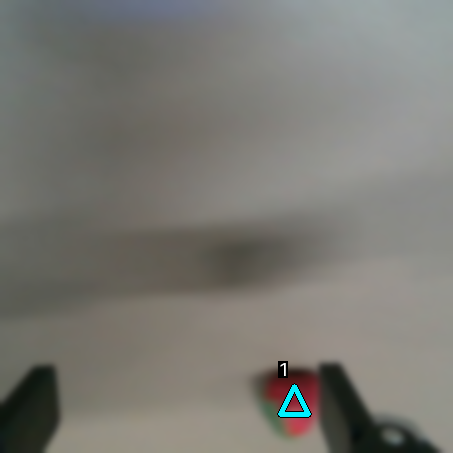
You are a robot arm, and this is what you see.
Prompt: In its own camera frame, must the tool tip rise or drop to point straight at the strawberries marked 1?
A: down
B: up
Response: A: down

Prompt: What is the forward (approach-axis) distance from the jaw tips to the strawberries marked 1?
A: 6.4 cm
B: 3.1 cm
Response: A: 6.4 cm

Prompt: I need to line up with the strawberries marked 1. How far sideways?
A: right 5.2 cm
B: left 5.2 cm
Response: A: right 5.2 cm

